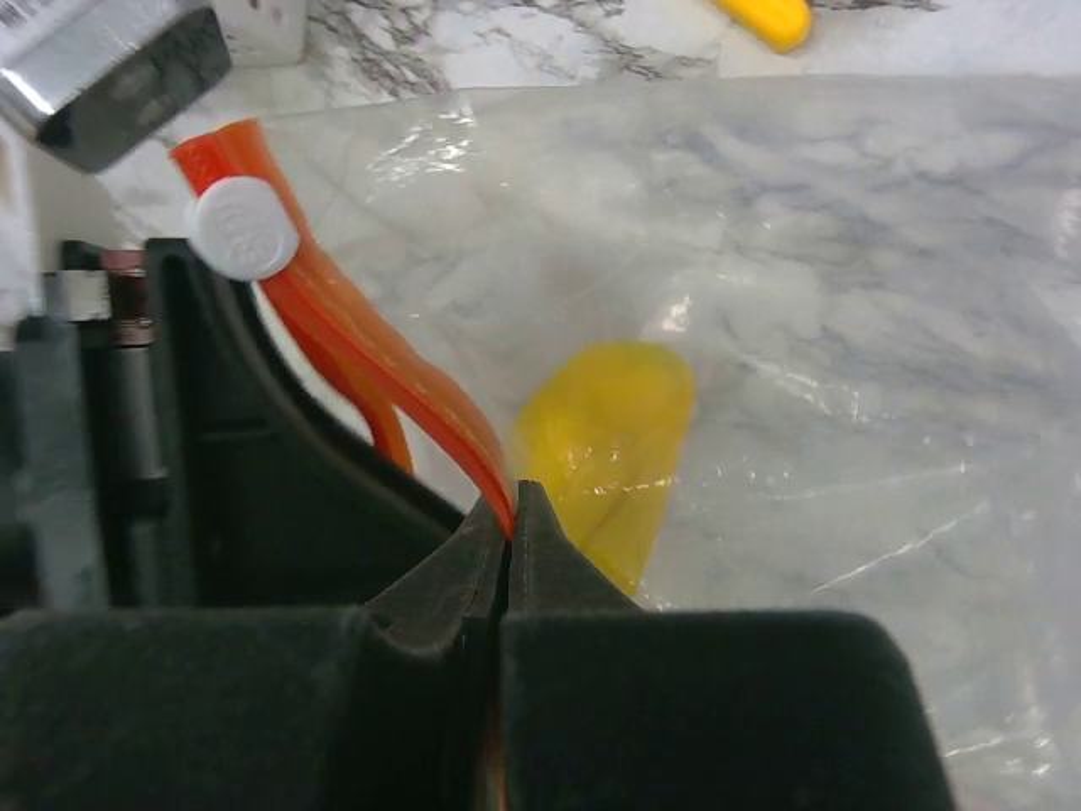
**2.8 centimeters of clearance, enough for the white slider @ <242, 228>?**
yes

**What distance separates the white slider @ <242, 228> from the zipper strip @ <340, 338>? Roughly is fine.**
around 2 centimeters

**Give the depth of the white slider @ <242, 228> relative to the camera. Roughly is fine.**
around 10 centimeters

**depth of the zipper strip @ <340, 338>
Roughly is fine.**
around 11 centimeters

